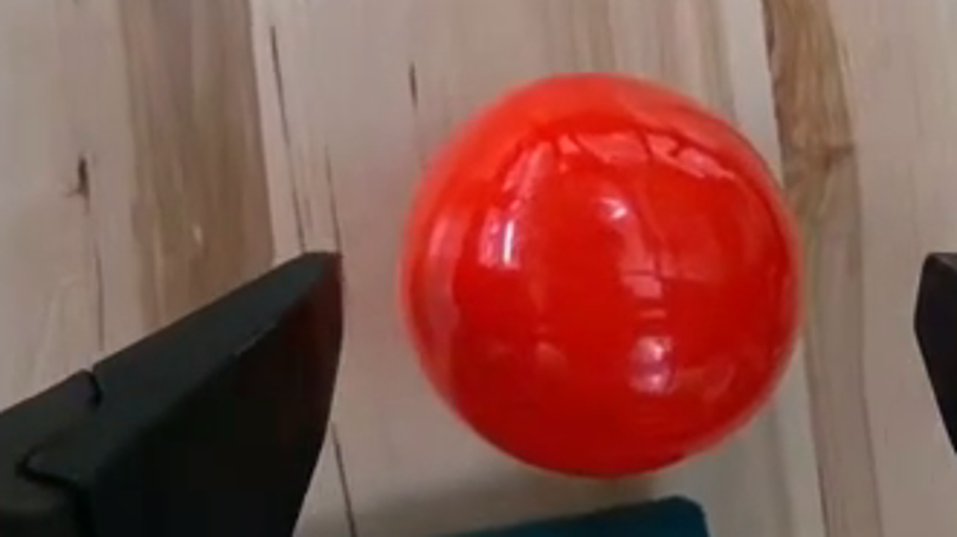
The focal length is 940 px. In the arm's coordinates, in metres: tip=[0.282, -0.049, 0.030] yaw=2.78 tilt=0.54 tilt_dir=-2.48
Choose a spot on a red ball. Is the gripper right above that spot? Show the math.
Red ball: pixel (598, 314)
Spot straight below the gripper: (609, 295)
Offset right in the picture ≈ -0.001 m
Offset up in the picture ≈ -0.003 m
Picture right, in the arm's axes = (cos(yaw), sin(yaw)) = (cos(2.78), sin(2.78)) = (-0.935, 0.354)
Picture up, in the arm's axes = (-sin(yaw), cos(yaw)) = (-0.354, -0.935)
Move = offset right × picture right + offset up × picture up = -0.001 × (-0.935, 0.354) + (-0.003) × (-0.354, -0.935) = (0.002, 0.002) m
Goal = tip + move = (0.282, -0.049) + (0.002, 0.002) = (0.284, -0.047) m
Distance to move = √(0.002² + 0.002²) = 0.003 m
Lined up (within 0.02 m)? 0.003 < 0.02, so yes
